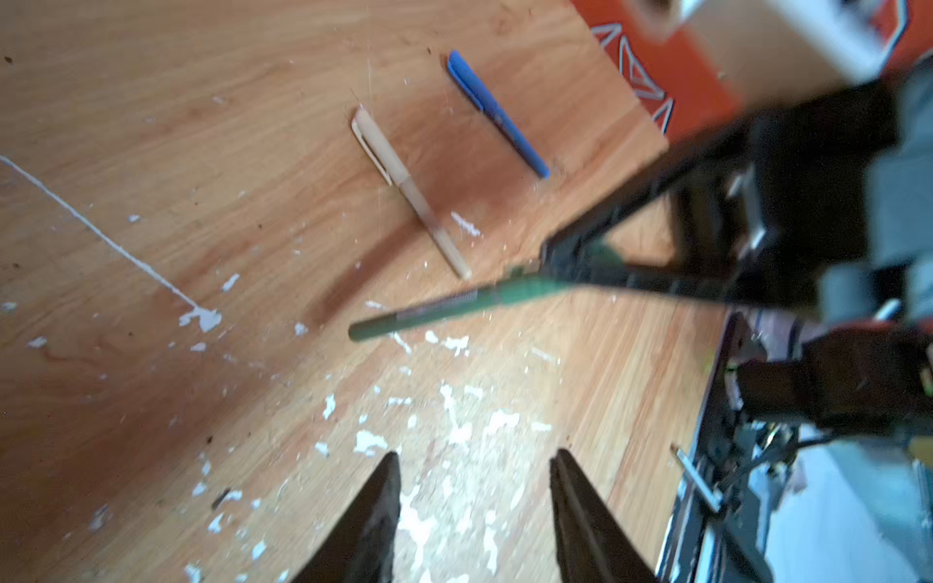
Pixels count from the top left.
Question: Determine the left-right offset of the tan pen at (367,132) from the fingertips. (Unit: cm) Round it.
Answer: My estimate is 7 cm left.

Question: fingers -> the blue pen at (461,74): lateral, vertical, depth? (Unit: cm) Round it.
Answer: Go 1 cm left, 11 cm up and 29 cm forward.

Question: What is the depth gap between the gripper fingertips and the tan pen at (367,132), along the approach direction only? (Unit: cm) Round it.
Answer: 20 cm.

